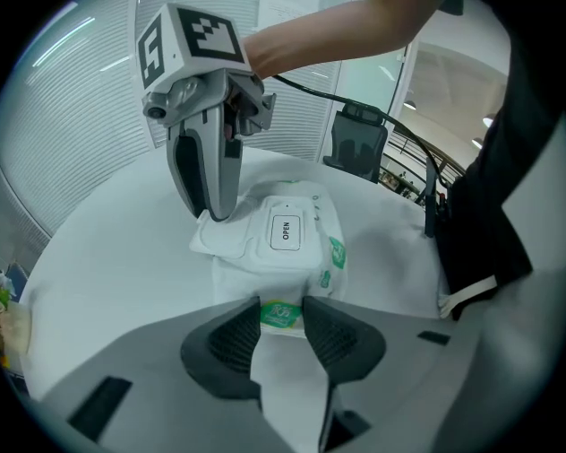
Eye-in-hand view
<question>Distance of the point at [207, 186] from the lens, in centimetres? Just the number.</question>
<answer>10.5</answer>
<question>Along the viewing direction, how far away is the green label at [279, 315], in centimetres? Just the number.</question>
<answer>10.9</answer>
<question>The point at [317, 108] vs the white wet wipes pack at [305, 267]: is the first one farther from the camera? Reply YES or NO.</question>
<answer>YES</answer>
